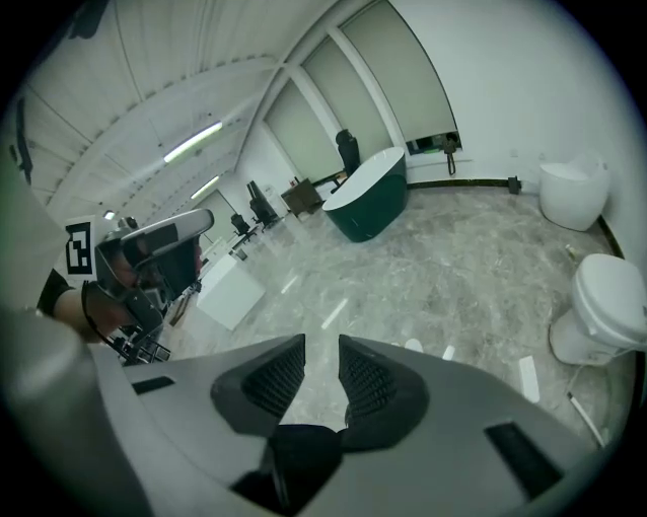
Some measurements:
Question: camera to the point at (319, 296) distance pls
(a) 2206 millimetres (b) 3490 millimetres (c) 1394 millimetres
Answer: c

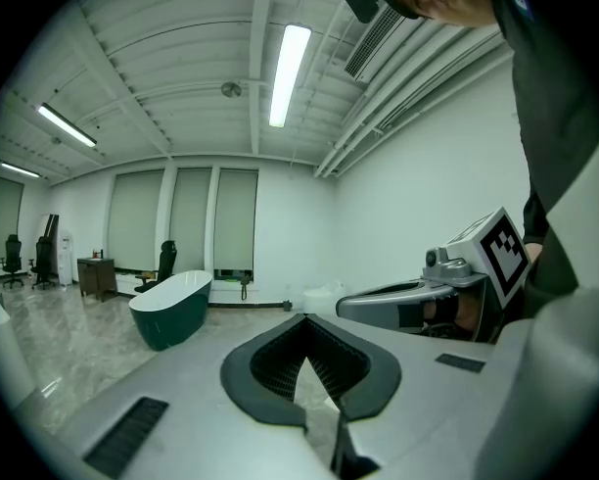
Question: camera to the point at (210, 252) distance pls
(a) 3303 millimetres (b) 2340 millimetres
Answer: b

